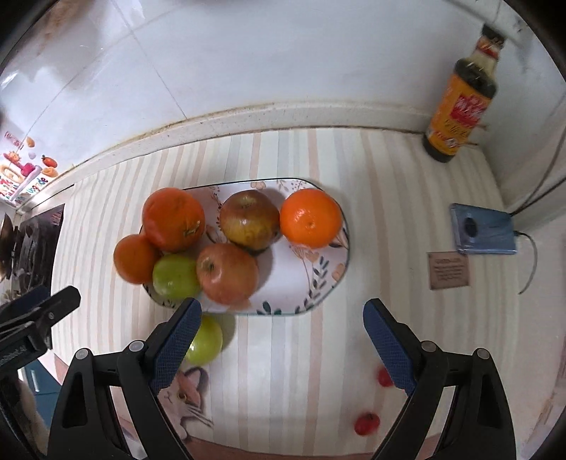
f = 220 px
Question: Assuming the green apple stays put, should the orange at (x=310, y=218) be carried down or up in the picture to reach it?
Answer: down

Question: If the patterned plate at (x=294, y=283) were picked up and set down at the small card, which way would it have moved across the image: left or right?
Answer: right

Question: Across the image, toward the green apple, which way does the patterned plate at (x=294, y=283) need to go? Left or right?
Answer: left

Question: Taking the green apple as reference, does the orange at (x=310, y=218) lie to the right or left of it in the picture?
Answer: right

Question: if the fingers only open to 15cm, is the orange at (x=310, y=218) narrow enough for them? Write 1 for yes and 0 for no.
Answer: 1

